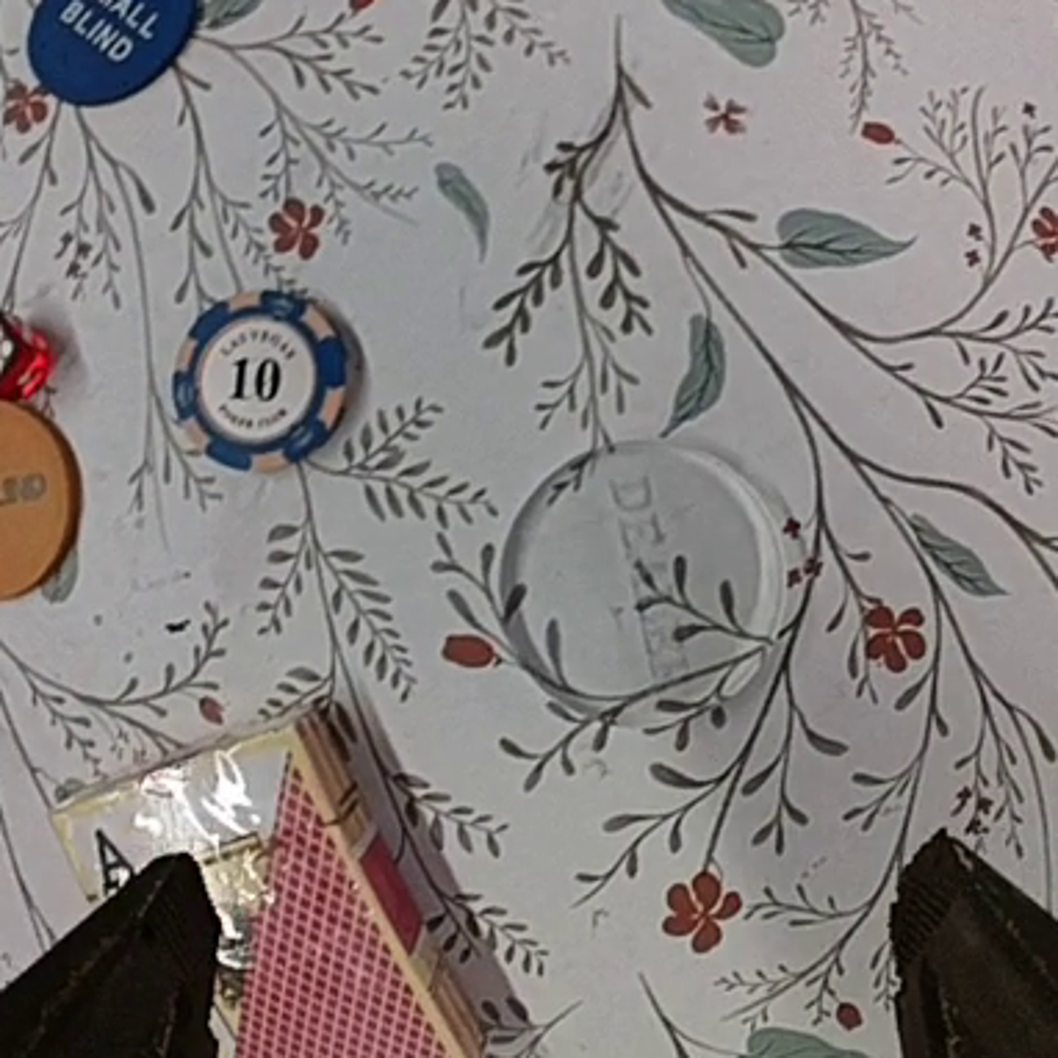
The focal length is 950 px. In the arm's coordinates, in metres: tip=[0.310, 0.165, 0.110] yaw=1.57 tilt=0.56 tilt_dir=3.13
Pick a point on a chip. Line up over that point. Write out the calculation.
Chip: pixel (258, 386)
Going straight down, the gripper lands at: (552, 725)
Gap right in the picture: about -0.061 m
Gap up in the picture: about 0.074 m
Picture right, in the arm's axes = (cos(yaw), sin(yaw)) = (cos(1.57), sin(1.57)) = (0.001, 1.000)
Picture up, in the arm's axes = (-sin(yaw), cos(yaw)) = (-1.000, 0.001)
Move = gap right * picture right + gap up * picture up = -0.061 * (0.001, 1.000) + 0.074 * (-1.000, 0.001) = (-0.074, -0.061) m
Goal = tip + move = (0.310, 0.165) + (-0.074, -0.061) = (0.236, 0.104) m
Length of the move = sqrt((-0.074)^2 + (-0.061)^2) = 0.096 m
Lined up to begin with (within 0.02 m)? 0.096 >= 0.02, so no
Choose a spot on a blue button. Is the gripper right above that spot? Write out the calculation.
Blue button: pixel (112, 26)
Going straight down, the gripper lands at: (552, 725)
Gap right in the picture: about -0.108 m
Gap up in the picture: about 0.170 m
Picture right, in the arm's axes = (cos(yaw), sin(yaw)) = (cos(1.57), sin(1.57)) = (0.001, 1.000)
Picture up, in the arm's axes = (-sin(yaw), cos(yaw)) = (-1.000, 0.001)
Move = gap right * picture right + gap up * picture up = -0.108 * (0.001, 1.000) + 0.170 * (-1.000, 0.001) = (-0.170, -0.108) m
Goal = tip + move = (0.310, 0.165) + (-0.170, -0.108) = (0.140, 0.057) m
Length of the move = sqrt((-0.170)^2 + (-0.108)^2) = 0.201 m
Lined up (within 0.02 m)? 0.201 >= 0.02, so no
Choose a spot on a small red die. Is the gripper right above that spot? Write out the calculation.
Small red die: pixel (6, 358)
Going straight down, the gripper lands at: (552, 725)
Gap right in the picture: about -0.122 m
Gap up in the picture: about 0.082 m
Picture right, in the arm's axes = (cos(yaw), sin(yaw)) = (cos(1.57), sin(1.57)) = (0.001, 1.000)
Picture up, in the arm's axes = (-sin(yaw), cos(yaw)) = (-1.000, 0.001)
Move = gap right * picture right + gap up * picture up = -0.122 * (0.001, 1.000) + 0.082 * (-1.000, 0.001) = (-0.082, -0.122) m
Goal = tip + move = (0.310, 0.165) + (-0.082, -0.122) = (0.228, 0.043) m
Length of the move = sqrt((-0.082)^2 + (-0.122)^2) = 0.147 m
Lined up (within 0.02 m)? 0.147 >= 0.02, so no
